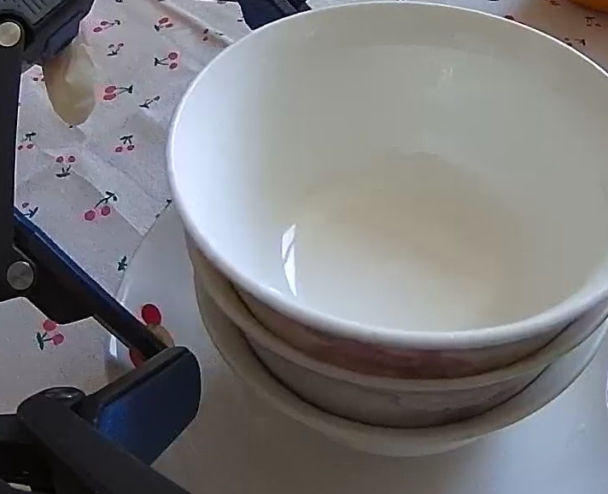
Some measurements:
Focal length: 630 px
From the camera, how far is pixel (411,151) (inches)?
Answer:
The distance between the lens and pixel (411,151) is 6.3 in.
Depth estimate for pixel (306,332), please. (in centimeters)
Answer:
Pixel (306,332) is at a depth of 10.4 cm.
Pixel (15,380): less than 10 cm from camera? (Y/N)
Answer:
N
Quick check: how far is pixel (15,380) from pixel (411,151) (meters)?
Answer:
From pixel (15,380) to pixel (411,151) it is 0.176 m.
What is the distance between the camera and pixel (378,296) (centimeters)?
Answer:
Pixel (378,296) sits 13.8 cm from the camera.
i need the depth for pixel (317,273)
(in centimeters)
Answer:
The estimated depth of pixel (317,273) from the camera is 14.1 cm.
